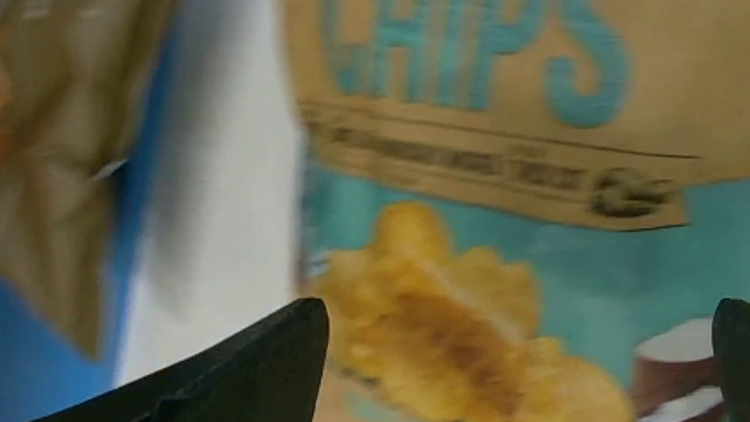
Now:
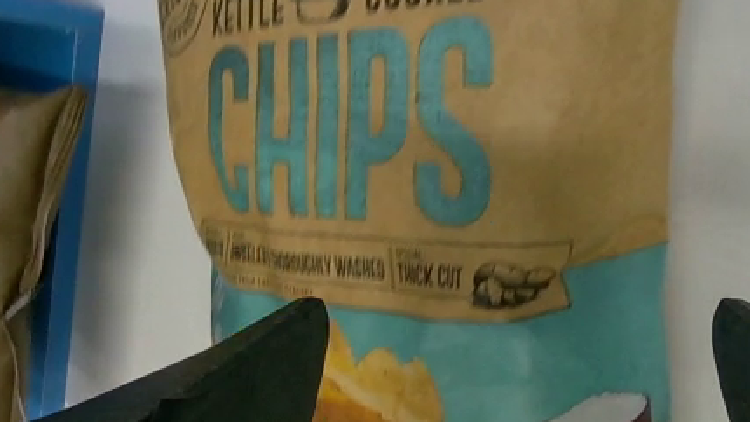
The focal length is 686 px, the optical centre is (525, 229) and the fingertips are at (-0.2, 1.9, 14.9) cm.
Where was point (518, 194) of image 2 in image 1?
[654, 100]
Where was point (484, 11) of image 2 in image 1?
out of view
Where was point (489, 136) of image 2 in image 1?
[632, 36]
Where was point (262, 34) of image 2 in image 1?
out of view
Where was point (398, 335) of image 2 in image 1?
[505, 234]
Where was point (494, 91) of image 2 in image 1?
out of view
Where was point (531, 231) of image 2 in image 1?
[661, 140]
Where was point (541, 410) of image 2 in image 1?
[642, 326]
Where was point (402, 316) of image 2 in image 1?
[512, 215]
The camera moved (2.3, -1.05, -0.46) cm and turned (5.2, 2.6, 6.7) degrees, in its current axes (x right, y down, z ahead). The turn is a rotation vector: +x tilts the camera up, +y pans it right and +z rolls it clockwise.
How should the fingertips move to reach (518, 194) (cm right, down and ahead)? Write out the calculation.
Same point in image 1: (654, 100)
Lens distortion: small
With the camera's turn undone = (654, 100) rotated by (-5.2, -2.6, -6.7) degrees = (609, 152)
Disparity in x = 609 - 518 = 91 px
Pixels from centre = 609 - 525 = 84 px
Depth = (focal length * move right - pixels from centre * move ahead) / disparity = (686 * 2.3 - 84 * (-0.46)) / 91 = (1577.8 - (-38.64)) / 91 = 1616.44 / 91 = 17.8 cm
Right of the camera = (x - centre x) * depth / focal length = (518 - 525) * 17.8 / 686 = -0.2 cm
Down from the camera = (y - centre y) * depth / focal length = (194 - 229) * 17.8 / 686 = -0.9 cm
From the fingertips = (right, down, depth) - fingertips = (-0.2, -0.9, 17.8) - (-0.2, 1.9, 14.9) = (0.0, -2.8, 2.9) cm
Between the fingers? no
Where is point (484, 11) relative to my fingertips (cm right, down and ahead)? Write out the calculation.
Same point in image 1: out of view, so can't triangulate
Depth by eye ~ 17.9 cm
Right of the camera = (x - centre x) * depth / focal length = (484 - 525) * 17.9 / 686 = -1.1 cm
Down from the camera = (y - centre y) * depth / focal length = (11 - 229) * 17.9 / 686 = -5.7 cm
From the fingertips = (right, down, depth) - fingertips = (-1.1, -5.7, 17.9) - (-0.2, 1.9, 14.9) = (-0.9, -7.6, 3.0) cm
Between the fingers? no
